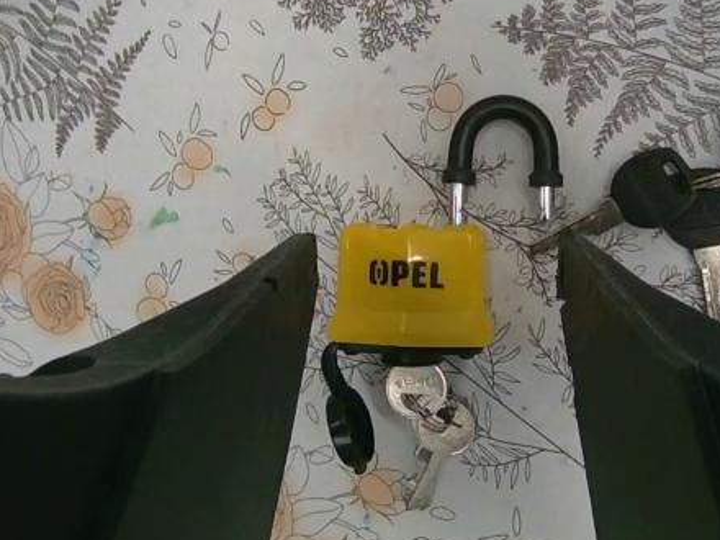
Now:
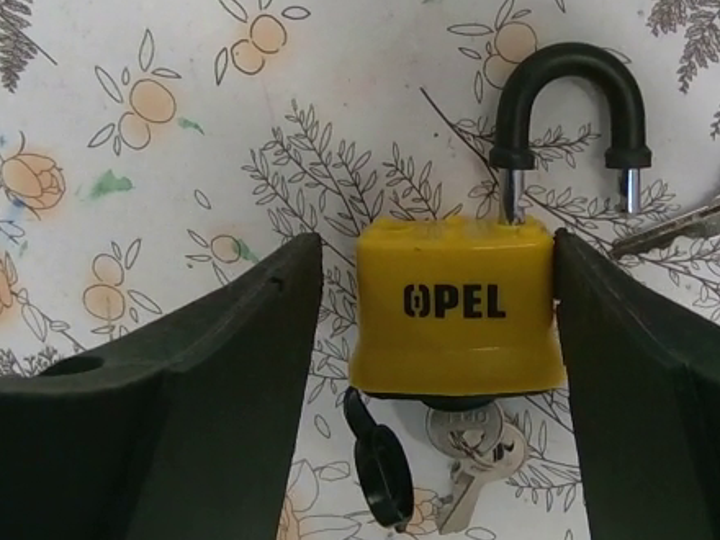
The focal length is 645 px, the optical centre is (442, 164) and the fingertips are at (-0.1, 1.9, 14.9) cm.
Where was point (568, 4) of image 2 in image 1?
[483, 68]
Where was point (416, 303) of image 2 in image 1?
[378, 274]
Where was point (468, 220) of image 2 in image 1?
[420, 227]
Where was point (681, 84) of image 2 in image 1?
[568, 119]
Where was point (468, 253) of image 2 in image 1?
[417, 236]
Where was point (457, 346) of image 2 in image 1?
[407, 308]
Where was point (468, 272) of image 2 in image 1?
[417, 252]
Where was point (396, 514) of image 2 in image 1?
[358, 459]
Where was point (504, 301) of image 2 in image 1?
[443, 276]
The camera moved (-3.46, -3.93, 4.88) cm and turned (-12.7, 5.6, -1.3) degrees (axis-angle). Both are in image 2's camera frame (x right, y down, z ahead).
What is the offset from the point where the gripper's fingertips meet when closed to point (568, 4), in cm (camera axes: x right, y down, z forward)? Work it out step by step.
In image 1: (483, 68)
Lens distortion: small
Corrected for the turn = (483, 68) rotated by (12.7, -5.6, 1.3) degrees = (424, -85)
Shift in x = 424 - 568 = -144 px
Pixels from centre = 424 - 442 = -18 px
Depth = (focal length * move right - pixels from centre * move ahead) / shift = (645 * (-3.46) - (-18) * 4.88) / (-144) = (-2231.7 - (-87.84)) / (-144) = -2143.86 / (-144) = 14.9 cm
Right of the camera = (x - centre x) * depth / focal length = (568 - 442) * 14.9 / 645 = 2.9 cm
Down from the camera = (y - centre y) * depth / focal length = (4 - 164) * 14.9 / 645 = -3.7 cm
From the fingertips = (right, down, depth) - fingertips = (2.9, -3.7, 14.9) - (-0.1, 1.9, 14.9) = (3.0, -5.6, 0.0) cm
If I closed now, would that point be between the fingertips? no
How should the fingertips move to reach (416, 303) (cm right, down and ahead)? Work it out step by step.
In image 1: (378, 274)
Lens distortion: small
Corrected for the turn = (378, 274) rotated by (12.7, -5.6, 1.3) degrees = (314, 128)
Shift in y = 128 - 303 = -175 px
Pixels from centre = 128 - 164 = -36 px
Depth = (focal length * move down - pixels from centre * move ahead) / shift = (645 * (-3.93) - (-36) * 4.88) / (-175) = (-2534.85 - (-175.68)) / (-175) = -2359.17 / (-175) = 13.5 cm
Right of the camera = (x - centre x) * depth / focal length = (416 - 442) * 13.5 / 645 = -0.5 cm
Down from the camera = (y - centre y) * depth / focal length = (303 - 164) * 13.5 / 645 = 2.9 cm
From the fingertips = (right, down, depth) - fingertips = (-0.5, 2.9, 13.5) - (-0.1, 1.9, 14.9) = (-0.4, 1.0, -1.4) cm
If I closed now, would that point be between the fingertips? yes
